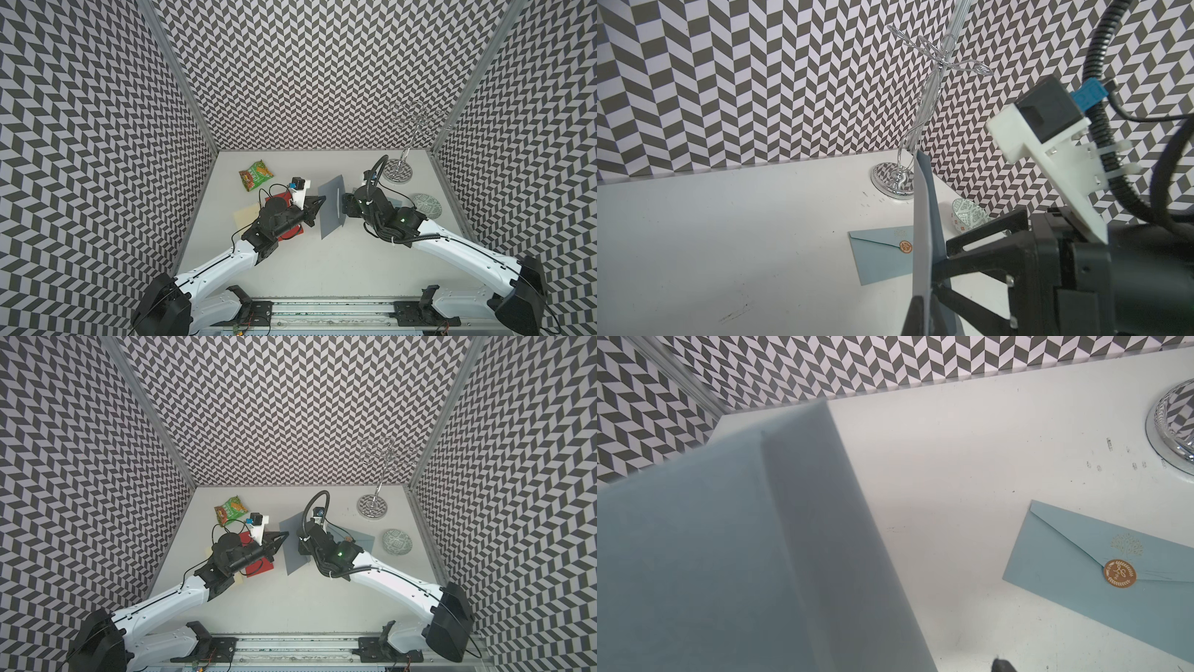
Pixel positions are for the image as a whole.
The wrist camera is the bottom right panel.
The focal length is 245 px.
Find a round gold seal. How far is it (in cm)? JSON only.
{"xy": [1119, 573], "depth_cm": 26.7}
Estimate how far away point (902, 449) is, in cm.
42.5
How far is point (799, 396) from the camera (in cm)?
54.7
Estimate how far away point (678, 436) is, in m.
0.543
